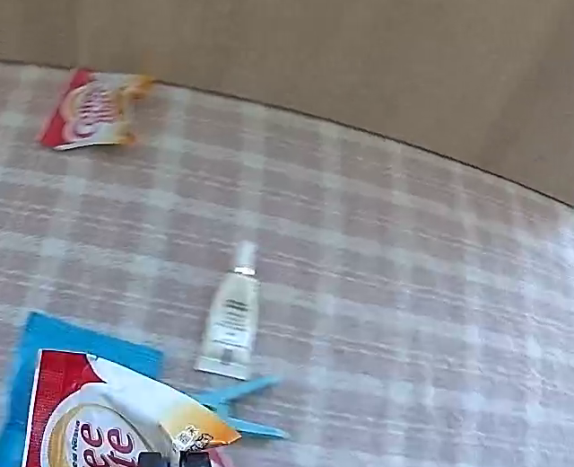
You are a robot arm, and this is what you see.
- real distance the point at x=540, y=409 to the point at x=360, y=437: 0.118 metres
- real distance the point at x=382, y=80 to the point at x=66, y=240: 0.199 metres
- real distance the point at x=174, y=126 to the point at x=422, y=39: 0.149 metres
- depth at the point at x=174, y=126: 0.301 metres
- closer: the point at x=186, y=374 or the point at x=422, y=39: the point at x=186, y=374
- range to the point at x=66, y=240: 0.252 metres
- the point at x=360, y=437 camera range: 0.245 metres
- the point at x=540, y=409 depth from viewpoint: 0.281 metres
